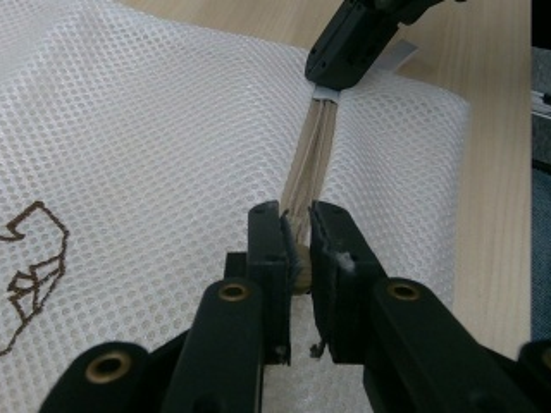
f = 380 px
the brown outline logo near (4, 276) z distance from camera - 13.2 centimetres.
the closed zipper near (314, 147) depth - 16.8 centimetres.
closest between the spot at (18, 265) and the spot at (160, 110) - The spot at (18, 265).
depth gap the spot at (222, 138) vs the spot at (288, 370) - 6.1 centimetres.
range to the spot at (162, 49) - 19.0 centimetres.
range to the spot at (522, 174) - 17.5 centimetres.
depth reading for the spot at (26, 255) - 13.6 centimetres.
